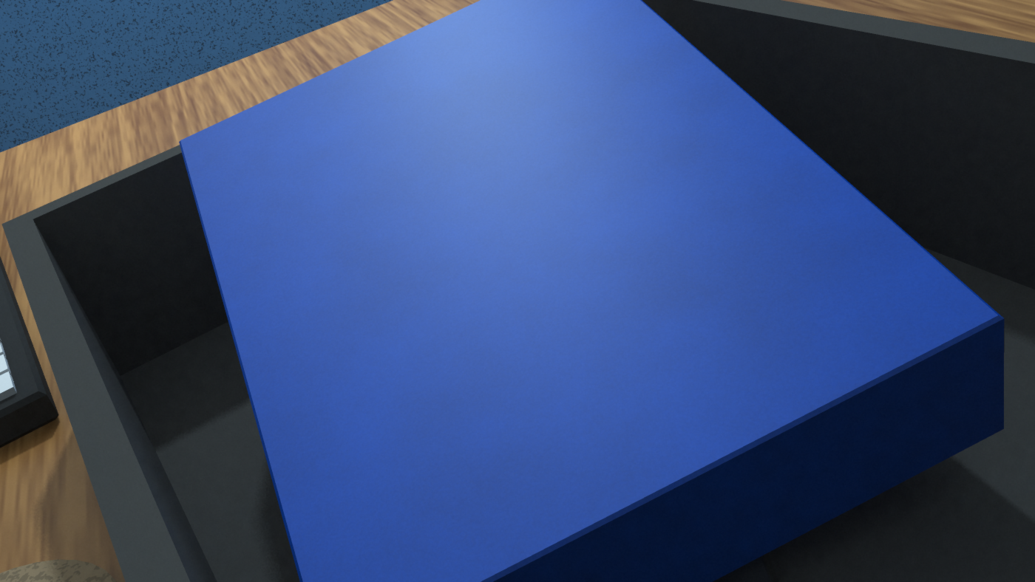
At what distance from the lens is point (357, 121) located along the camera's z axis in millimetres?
363

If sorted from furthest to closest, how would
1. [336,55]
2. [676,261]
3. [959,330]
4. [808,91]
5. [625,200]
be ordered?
[336,55] > [808,91] > [625,200] > [676,261] > [959,330]

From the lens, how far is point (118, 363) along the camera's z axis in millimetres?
452

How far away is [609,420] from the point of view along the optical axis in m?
0.247

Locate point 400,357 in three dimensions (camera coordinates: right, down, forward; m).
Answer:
(-0.029, 0.016, 0.280)

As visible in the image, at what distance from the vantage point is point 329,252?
31.9 centimetres

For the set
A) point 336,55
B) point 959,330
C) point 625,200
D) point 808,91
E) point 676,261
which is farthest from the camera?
point 336,55

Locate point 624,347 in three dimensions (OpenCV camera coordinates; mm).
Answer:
(24, 13, 261)

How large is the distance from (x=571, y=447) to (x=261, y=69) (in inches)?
24.32

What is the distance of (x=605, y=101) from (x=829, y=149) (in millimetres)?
98

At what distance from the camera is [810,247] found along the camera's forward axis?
0.876 feet

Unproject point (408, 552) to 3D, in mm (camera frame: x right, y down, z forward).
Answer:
(-23, 54, 238)

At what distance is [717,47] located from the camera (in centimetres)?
41.9

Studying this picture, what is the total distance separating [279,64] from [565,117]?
1.673ft

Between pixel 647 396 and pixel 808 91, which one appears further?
pixel 808 91

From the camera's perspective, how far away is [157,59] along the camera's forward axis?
2820mm

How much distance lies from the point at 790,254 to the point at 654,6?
8.01 inches

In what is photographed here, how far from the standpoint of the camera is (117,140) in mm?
751

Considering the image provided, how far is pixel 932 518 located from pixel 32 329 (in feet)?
1.352

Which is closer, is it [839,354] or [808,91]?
[839,354]

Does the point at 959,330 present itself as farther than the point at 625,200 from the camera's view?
No

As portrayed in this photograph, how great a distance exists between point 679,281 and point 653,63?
0.094m

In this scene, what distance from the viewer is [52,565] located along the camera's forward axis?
1.164 ft
